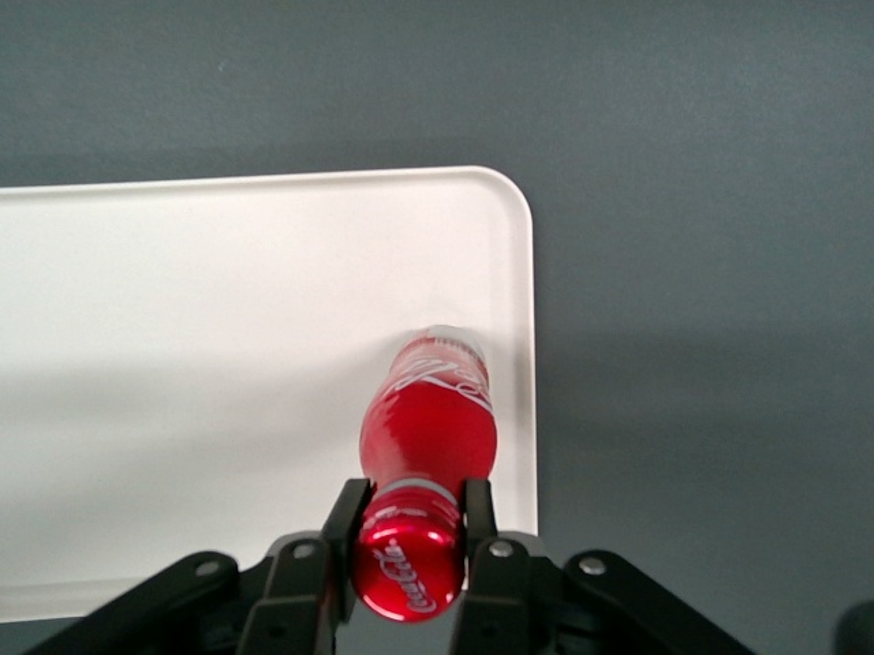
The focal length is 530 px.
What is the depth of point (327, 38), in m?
0.30
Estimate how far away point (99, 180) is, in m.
0.30
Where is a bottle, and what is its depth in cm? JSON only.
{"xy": [429, 435], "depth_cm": 16.9}
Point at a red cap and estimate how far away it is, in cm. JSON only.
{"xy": [407, 569], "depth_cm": 12.4}
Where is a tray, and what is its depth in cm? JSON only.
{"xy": [201, 330], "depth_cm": 32.0}
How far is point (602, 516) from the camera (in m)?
0.35
